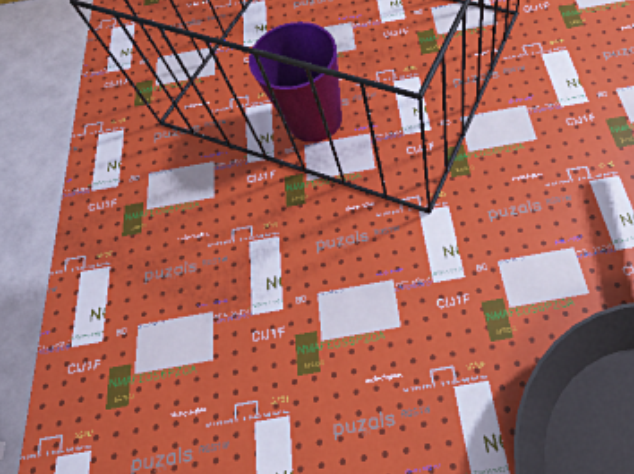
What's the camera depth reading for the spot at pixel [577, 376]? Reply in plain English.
The spot at pixel [577, 376] sits about 46.9 cm away.
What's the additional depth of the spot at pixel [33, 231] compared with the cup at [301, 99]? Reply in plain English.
by 120.7 cm
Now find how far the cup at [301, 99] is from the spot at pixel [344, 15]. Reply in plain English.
Roughly 21.8 cm.
